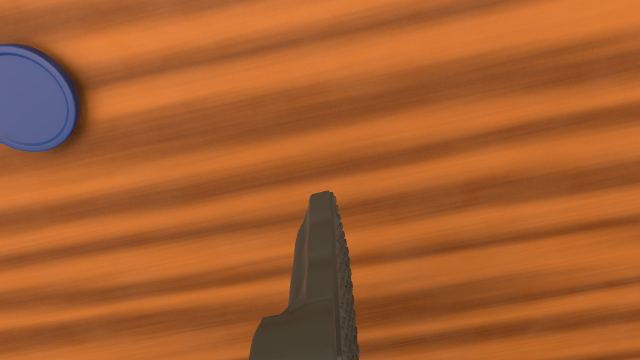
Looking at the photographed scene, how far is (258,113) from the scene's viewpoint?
0.368 m

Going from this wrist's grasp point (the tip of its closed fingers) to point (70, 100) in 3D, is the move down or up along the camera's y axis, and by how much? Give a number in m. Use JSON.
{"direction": "up", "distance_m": 0.077}

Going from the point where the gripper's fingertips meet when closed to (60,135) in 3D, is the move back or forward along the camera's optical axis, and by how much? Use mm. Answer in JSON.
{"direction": "forward", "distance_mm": 157}

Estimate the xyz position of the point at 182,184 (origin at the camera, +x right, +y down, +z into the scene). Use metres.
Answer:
(-0.114, 0.004, 0.395)

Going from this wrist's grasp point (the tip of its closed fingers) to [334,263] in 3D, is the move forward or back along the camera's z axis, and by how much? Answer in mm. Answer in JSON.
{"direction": "back", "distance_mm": 53}

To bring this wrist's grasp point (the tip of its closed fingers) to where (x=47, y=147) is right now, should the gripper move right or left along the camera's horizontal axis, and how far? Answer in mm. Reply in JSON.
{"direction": "left", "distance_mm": 218}

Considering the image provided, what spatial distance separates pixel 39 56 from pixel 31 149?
0.074 meters

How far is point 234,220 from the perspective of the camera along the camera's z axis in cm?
41.0

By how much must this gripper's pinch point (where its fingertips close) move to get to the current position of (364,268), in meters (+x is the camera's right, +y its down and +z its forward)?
(0.031, 0.061, 0.230)

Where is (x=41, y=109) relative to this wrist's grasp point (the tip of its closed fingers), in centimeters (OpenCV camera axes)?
(-21.6, -7.1, 15.0)

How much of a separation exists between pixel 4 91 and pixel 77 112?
5.2cm

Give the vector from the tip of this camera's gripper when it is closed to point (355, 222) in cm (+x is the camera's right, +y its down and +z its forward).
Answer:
(2.1, 1.7, 20.9)

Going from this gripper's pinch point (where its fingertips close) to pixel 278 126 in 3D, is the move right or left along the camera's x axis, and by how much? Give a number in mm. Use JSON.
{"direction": "left", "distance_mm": 42}

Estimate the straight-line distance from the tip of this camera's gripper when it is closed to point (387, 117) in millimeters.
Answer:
185

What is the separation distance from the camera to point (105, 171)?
0.390 meters

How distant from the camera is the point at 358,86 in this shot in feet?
1.178

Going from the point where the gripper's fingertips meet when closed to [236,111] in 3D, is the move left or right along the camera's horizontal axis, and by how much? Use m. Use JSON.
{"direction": "left", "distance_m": 0.074}

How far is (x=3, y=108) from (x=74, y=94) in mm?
55

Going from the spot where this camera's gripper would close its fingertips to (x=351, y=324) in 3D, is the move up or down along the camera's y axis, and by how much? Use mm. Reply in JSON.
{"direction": "down", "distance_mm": 28}

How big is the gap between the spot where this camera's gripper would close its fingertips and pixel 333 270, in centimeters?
5.7
